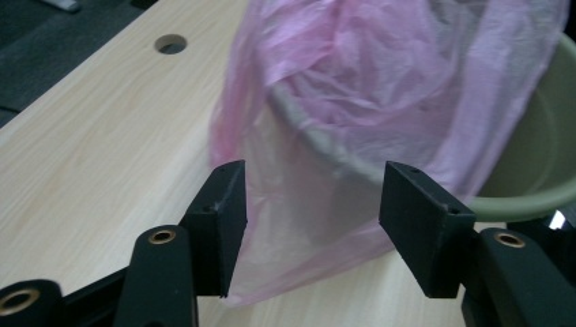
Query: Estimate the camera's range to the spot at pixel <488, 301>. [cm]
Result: About 6.4 centimeters.
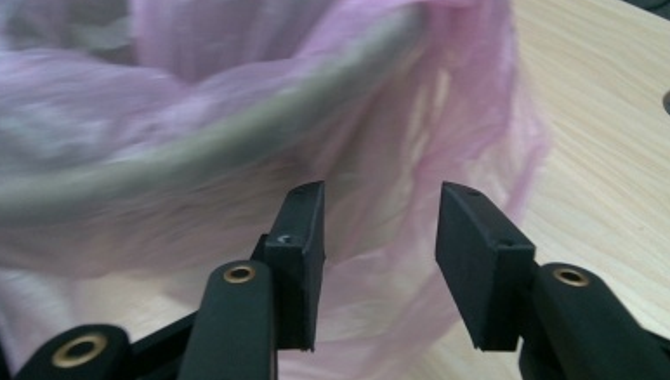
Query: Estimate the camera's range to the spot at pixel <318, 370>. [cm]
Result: About 23.9 centimeters.
